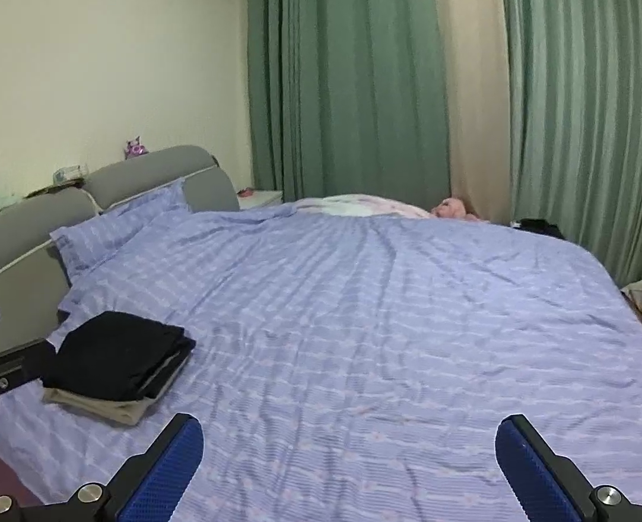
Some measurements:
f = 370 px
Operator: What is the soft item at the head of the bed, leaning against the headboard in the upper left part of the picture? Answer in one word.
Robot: Pillow
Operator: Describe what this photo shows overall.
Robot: A bedroom is seen from beside a large bed with lavender patterned bedding and a padded headboard, with a small stack of folded clothes on it. Long drapes hang along the far side of the room, and a few small items sit on and behind the headboard. Two gripper fingers with blue pads reach in from the bottom of the picture.
Operator: Next: the bed located at (373,376) or the spot at pixel (243,203), which is closer to the camera?
Robot: The bed located at (373,376)
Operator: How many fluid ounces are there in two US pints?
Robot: 32 fluid ounces
Operator: Looking at this photo, would you say the beige folded garment located at (106,405) is nearer to the camera than the green curtains located at (344,66)? (yes/no)
Robot: Yes
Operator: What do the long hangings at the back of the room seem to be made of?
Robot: Fabric
